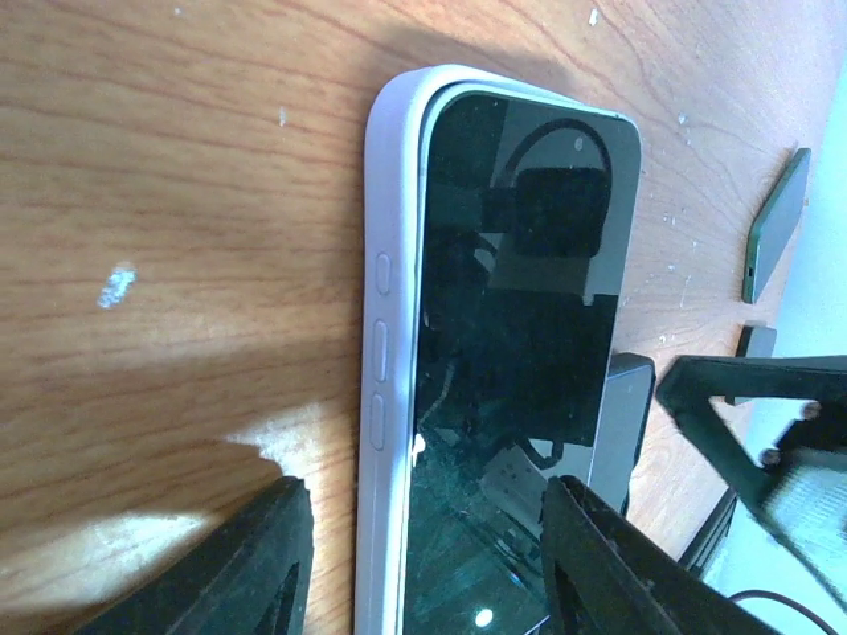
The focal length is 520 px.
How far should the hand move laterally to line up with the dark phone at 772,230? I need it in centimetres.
The arm's lateral step to align the jaws with the dark phone at 772,230 is 26.6 centimetres right.
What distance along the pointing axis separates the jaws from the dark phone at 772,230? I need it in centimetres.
For the fingertips to be even with the dark phone at 772,230, the arm must advance 31.7 centimetres.
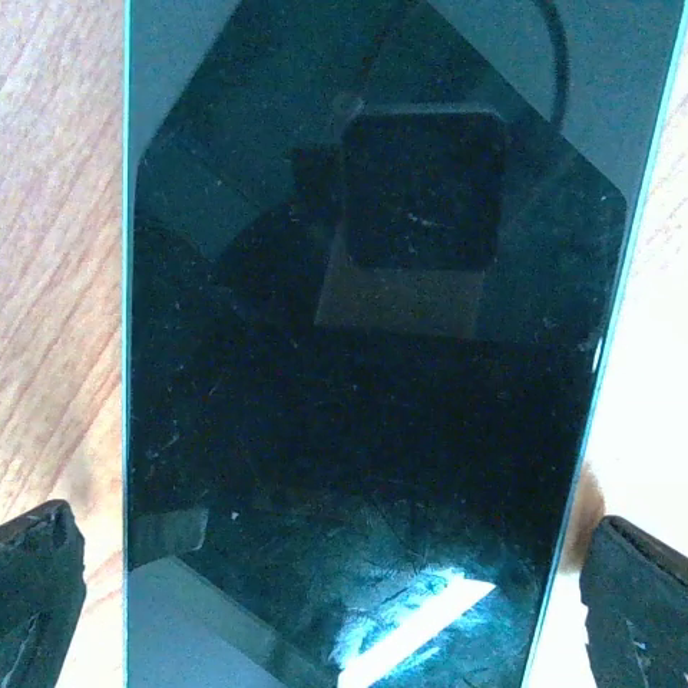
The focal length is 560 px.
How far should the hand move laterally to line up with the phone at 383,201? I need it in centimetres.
The arm's lateral step to align the jaws with the phone at 383,201 is 0.6 centimetres right.
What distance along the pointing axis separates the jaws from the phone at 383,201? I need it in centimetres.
For the fingertips to be even with the phone at 383,201, the arm must advance 0.8 centimetres.
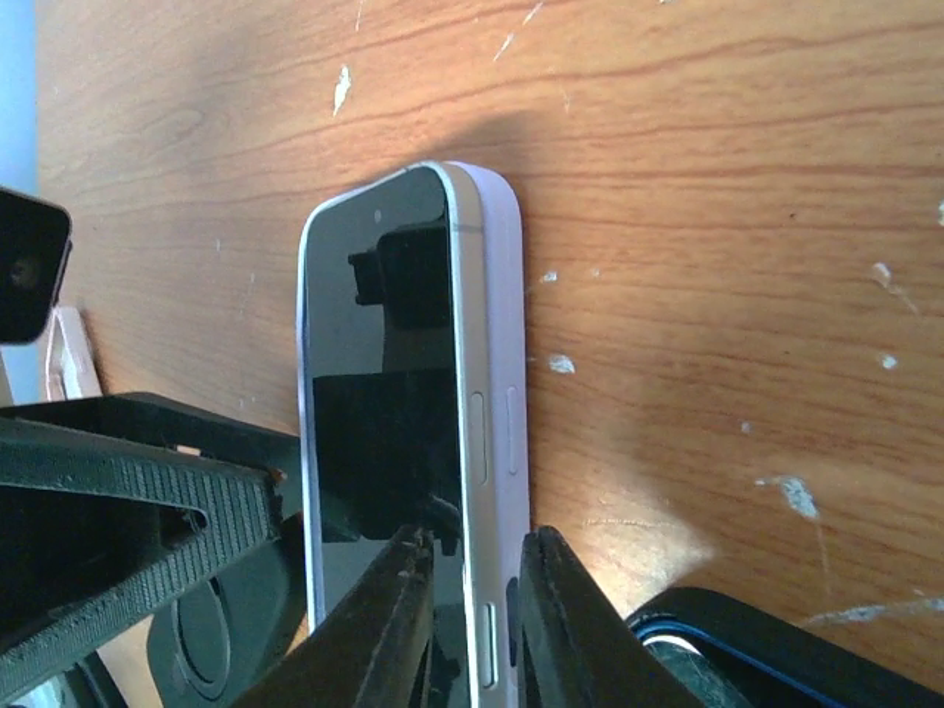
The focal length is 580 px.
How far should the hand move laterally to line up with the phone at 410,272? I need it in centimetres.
The arm's lateral step to align the jaws with the phone at 410,272 is 1.5 centimetres left.
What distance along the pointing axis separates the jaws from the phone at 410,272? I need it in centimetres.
For the fingertips to be even with the phone at 410,272, the arm must advance 4.3 centimetres.
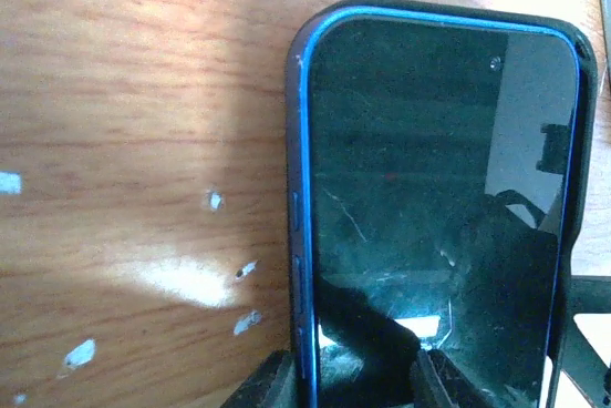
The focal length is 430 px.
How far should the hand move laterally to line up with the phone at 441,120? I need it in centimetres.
The arm's lateral step to align the jaws with the phone at 441,120 is 1.6 centimetres right.
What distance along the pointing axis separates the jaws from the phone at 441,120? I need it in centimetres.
For the fingertips to be even with the phone at 441,120, the arm must advance 1.5 centimetres.
